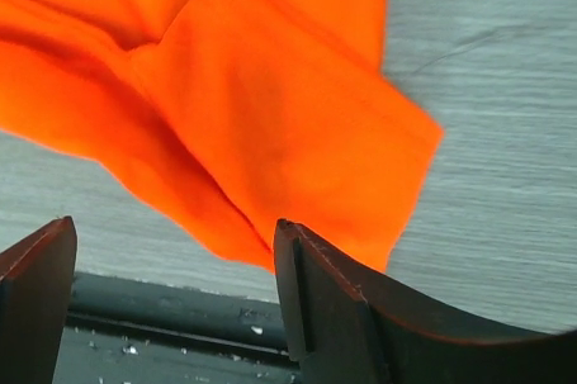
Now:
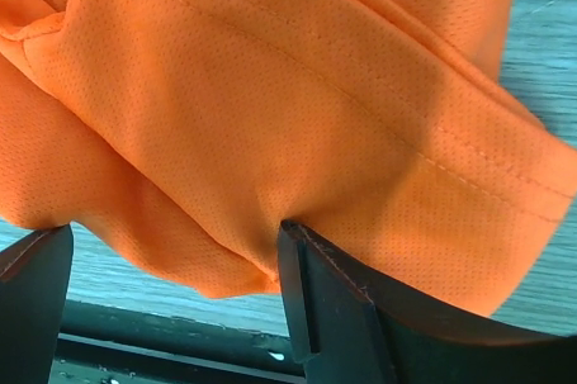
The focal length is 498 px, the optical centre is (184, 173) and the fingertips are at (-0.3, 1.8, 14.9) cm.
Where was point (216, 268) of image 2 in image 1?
[235, 234]
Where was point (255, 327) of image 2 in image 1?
[243, 294]
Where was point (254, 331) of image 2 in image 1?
[242, 298]
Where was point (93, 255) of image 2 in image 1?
[131, 237]
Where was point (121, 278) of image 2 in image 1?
[149, 255]
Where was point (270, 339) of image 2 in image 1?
[253, 316]
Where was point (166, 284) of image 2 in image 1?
[184, 257]
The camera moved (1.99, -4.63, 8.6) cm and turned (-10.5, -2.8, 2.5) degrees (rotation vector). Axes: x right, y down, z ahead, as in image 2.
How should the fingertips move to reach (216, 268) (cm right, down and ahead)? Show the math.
Match in image 1: (235, 234)
Lens distortion: small
With the camera's turn undone = (235, 234) rotated by (10.5, 2.8, -2.5) degrees = (260, 140)
Disparity in y = 140 − 268 = -128 px
Pixels from centre = 140 − 173 = -33 px
Depth = (focal length × move down − pixels from centre × move ahead) / disparity = (498 × (-4.63) − (-33) × 8.6) / (-128) = (-2305.74 − (-283.8)) / (-128) = -2021.94 / (-128) = 15.8 cm
Right of the camera = (x − centre x) × depth / focal length = (216 − 184) × 15.8 / 498 = 1.0 cm
Down from the camera = (y − centre y) × depth / focal length = (268 − 173) × 15.8 / 498 = 3.0 cm
From the fingertips = (right, down, depth) − fingertips = (1.0, 3.0, 15.8) − (-0.3, 1.8, 14.9) = (1.3, 1.2, 0.9) cm
If I closed now, would that point be between the fingertips? maybe
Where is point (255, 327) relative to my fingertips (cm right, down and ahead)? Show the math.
Match in image 1: (243, 294)
Lens distortion: small
With the camera's turn undone = (243, 294) rotated by (10.5, 2.8, -2.5) degrees = (269, 198)
Disparity in y = 198 − 327 = -129 px
Pixels from centre = 198 − 173 = 25 px
Depth = (focal length × move down − pixels from centre × move ahead) / disparity = (498 × (-4.63) − 25 × 8.6) / (-129) = (-2305.74 − 215) / (-129) = -2520.74 / (-129) = 19.5 cm
Right of the camera = (x − centre x) × depth / focal length = (255 − 184) × 19.5 / 498 = 2.8 cm
Down from the camera = (y − centre y) × depth / focal length = (327 − 173) × 19.5 / 498 = 6.0 cm
From the fingertips = (right, down, depth) − fingertips = (2.8, 6.0, 19.5) − (-0.3, 1.8, 14.9) = (3.1, 4.2, 4.6) cm
If I closed now, would that point be between the fingertips? no
